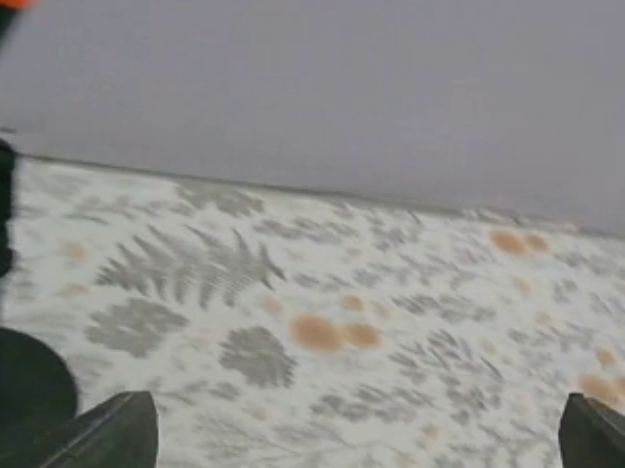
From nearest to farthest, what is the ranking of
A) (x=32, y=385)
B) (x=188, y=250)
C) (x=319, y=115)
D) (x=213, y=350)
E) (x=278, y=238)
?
(x=32, y=385), (x=213, y=350), (x=188, y=250), (x=278, y=238), (x=319, y=115)

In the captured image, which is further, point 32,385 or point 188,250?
point 188,250

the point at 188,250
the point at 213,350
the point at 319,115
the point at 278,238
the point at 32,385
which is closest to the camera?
the point at 32,385

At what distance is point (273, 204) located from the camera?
761mm

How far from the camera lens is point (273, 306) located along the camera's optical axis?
65.2 cm

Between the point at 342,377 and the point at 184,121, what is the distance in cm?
28.0

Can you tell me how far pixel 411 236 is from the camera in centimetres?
79.2

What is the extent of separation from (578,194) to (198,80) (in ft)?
1.470

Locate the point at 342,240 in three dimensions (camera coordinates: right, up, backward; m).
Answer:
(0.029, -0.007, -0.753)

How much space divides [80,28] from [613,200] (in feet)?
1.977

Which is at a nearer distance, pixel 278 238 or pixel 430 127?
pixel 278 238

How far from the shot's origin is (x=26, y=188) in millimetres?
671

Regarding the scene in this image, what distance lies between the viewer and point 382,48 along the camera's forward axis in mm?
743

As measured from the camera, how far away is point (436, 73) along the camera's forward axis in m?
0.774

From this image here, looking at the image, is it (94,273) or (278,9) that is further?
(278,9)

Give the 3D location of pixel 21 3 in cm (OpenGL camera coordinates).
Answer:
(-11.4, 9.0, -34.0)

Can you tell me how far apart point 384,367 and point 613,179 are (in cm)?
43.0

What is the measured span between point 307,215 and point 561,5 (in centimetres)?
30.1

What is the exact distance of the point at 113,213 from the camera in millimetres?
681

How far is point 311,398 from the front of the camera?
0.587 meters

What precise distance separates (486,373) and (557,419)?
69 millimetres

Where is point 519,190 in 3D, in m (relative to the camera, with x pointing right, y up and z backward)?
(0.227, 0.047, -0.888)

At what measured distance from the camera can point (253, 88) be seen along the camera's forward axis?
74.0 centimetres
